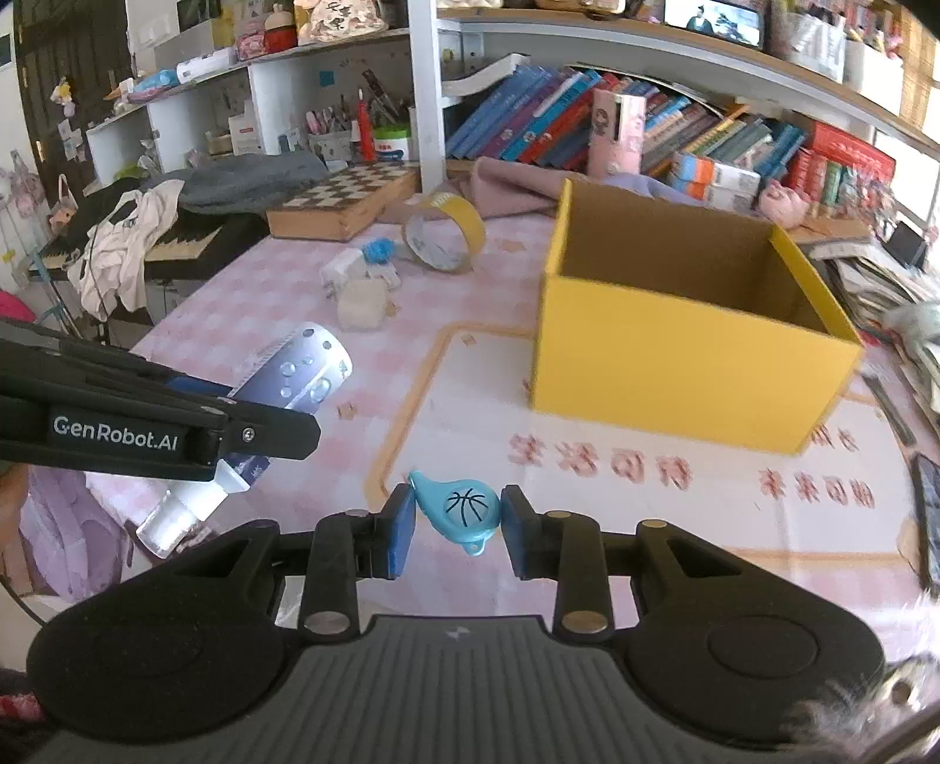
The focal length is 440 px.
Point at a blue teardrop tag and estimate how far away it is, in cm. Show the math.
Position in the image: (462, 509)
Opposite edges: (435, 530), (469, 479)
Apparent span = sqrt((469 - 435)^2 + (530 - 479)^2) = 61 px
Physical span ≈ 2.2 cm
Depth = focal length * physical span / apparent span = 440 * 2.2 / 61 = 15.9 cm
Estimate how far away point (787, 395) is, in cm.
25.1
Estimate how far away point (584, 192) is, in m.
0.403
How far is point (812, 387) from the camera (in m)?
0.239
